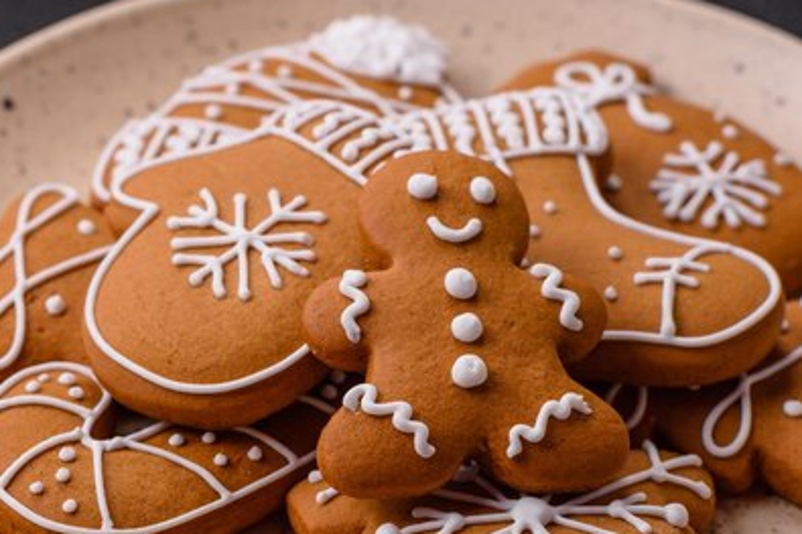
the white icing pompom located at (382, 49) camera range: 49.4 cm
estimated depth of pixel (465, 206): 41.5 cm
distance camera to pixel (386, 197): 41.6 cm
